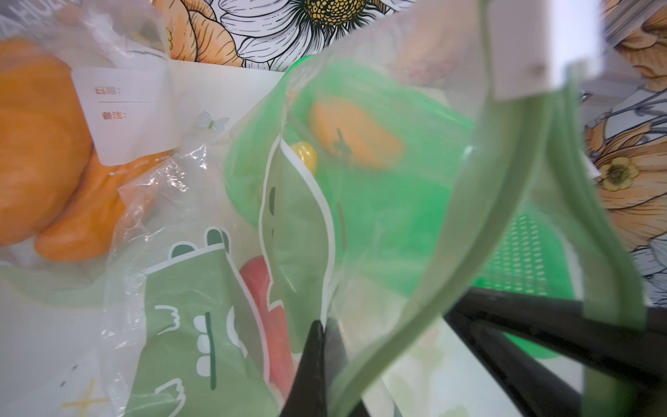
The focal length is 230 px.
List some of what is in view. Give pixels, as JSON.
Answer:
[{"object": "green zipper strip", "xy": [468, 252]}, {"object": "zip-top bag", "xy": [202, 306]}]

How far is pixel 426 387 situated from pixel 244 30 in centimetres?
52.7

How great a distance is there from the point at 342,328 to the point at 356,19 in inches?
17.81

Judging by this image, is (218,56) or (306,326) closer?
(306,326)

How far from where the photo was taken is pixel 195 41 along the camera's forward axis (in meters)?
0.370

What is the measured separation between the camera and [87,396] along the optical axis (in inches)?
7.49

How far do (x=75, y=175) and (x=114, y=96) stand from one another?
0.065 meters

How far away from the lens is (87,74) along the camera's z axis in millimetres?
154

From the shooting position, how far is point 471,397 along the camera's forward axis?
0.273 meters

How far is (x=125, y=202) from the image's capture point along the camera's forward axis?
209mm

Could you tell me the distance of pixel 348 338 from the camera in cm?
8.0

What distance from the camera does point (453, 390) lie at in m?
0.272

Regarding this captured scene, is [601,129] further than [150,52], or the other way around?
[601,129]

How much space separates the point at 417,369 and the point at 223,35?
1.699 ft

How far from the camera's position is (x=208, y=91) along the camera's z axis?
375mm

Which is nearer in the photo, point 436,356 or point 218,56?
point 436,356

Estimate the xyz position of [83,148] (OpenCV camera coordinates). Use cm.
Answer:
(-18.3, -3.8, 17.5)

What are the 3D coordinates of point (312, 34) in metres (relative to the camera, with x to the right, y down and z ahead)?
(-0.024, -0.267, 0.401)
